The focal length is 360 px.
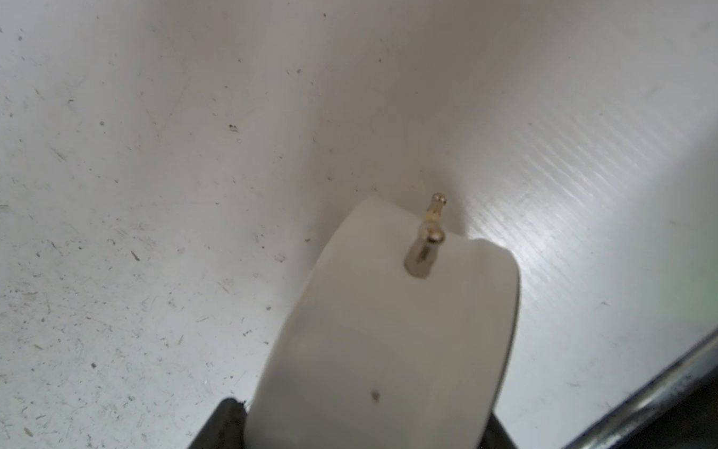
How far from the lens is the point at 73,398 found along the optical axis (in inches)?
7.51

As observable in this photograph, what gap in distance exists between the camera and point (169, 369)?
0.179 metres

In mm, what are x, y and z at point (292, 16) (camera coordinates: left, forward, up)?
(27, 138, 77)

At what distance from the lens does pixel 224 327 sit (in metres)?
0.170

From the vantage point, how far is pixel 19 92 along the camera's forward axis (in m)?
0.161

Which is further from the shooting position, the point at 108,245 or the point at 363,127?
the point at 108,245

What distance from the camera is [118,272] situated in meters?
0.172

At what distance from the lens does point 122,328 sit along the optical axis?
0.178 meters

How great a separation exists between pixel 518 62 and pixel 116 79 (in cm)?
16.9

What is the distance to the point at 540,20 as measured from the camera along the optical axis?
0.421ft

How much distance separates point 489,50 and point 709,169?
0.086 m

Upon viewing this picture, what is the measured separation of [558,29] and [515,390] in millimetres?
133

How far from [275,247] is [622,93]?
14.3 cm

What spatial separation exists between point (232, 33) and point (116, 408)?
0.622 feet

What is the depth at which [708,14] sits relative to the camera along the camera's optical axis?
122 mm

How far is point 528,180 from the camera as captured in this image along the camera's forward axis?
0.139 meters

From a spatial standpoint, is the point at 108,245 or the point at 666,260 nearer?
the point at 666,260

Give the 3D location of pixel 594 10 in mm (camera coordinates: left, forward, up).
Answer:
(-81, 126, 69)

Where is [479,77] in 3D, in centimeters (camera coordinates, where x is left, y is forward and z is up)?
(-4.4, 13.5, 5.1)

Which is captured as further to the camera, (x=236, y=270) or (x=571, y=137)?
(x=236, y=270)

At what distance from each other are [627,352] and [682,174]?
0.216 ft
